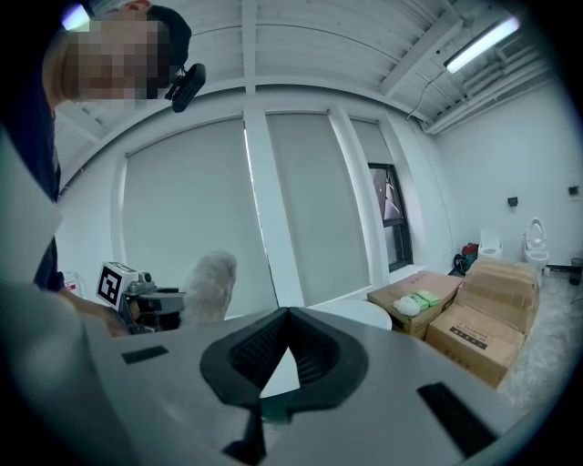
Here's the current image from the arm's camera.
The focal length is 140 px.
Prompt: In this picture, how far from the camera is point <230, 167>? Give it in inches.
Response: 42.9in

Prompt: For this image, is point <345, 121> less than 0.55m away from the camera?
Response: nope

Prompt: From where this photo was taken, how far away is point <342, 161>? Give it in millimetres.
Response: 1312mm

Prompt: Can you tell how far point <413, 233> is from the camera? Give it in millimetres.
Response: 1440mm

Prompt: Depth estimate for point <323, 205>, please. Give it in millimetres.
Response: 1254mm

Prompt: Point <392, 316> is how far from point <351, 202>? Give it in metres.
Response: 1.060m

